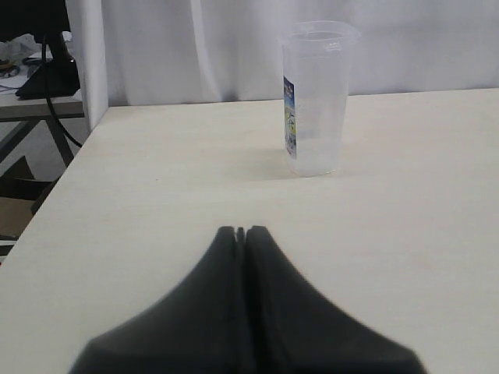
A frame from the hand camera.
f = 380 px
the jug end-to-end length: 183mm
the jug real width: 72mm
